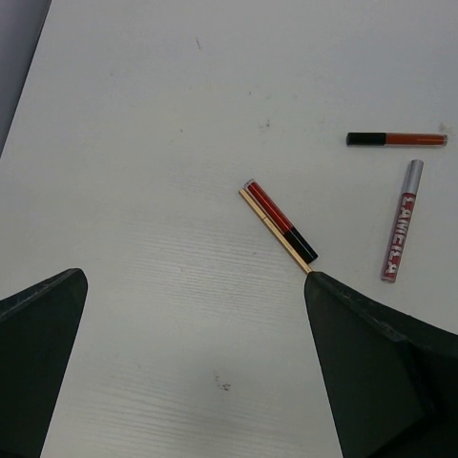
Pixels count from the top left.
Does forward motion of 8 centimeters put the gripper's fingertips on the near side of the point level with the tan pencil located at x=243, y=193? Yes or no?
yes
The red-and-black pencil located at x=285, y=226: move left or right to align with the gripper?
left
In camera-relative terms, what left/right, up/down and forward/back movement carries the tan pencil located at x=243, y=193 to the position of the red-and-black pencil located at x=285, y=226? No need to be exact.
4 centimeters to the right, 3 centimeters down, 1 centimeter back
